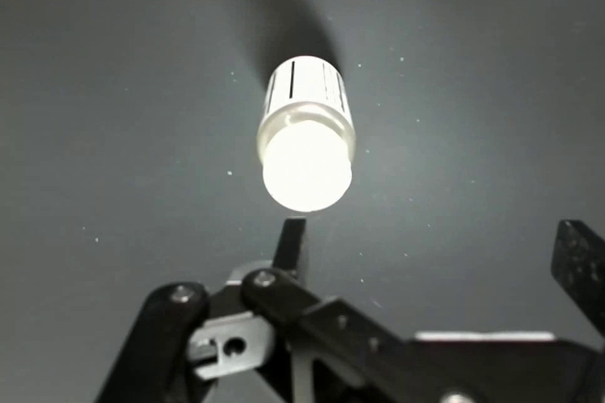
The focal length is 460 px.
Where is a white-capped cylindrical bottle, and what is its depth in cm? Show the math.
Pixel: (305, 135)
Opposite edges: (257, 134), (355, 134)
Size in the image = 355 - 257 = 98 px
True size: about 4.7 cm
Depth = focal length * true size / size in the image = 460 * 4.7 / 98 = 22.1 cm
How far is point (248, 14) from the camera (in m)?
0.275
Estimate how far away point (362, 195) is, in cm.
35.1
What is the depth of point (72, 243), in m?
0.352
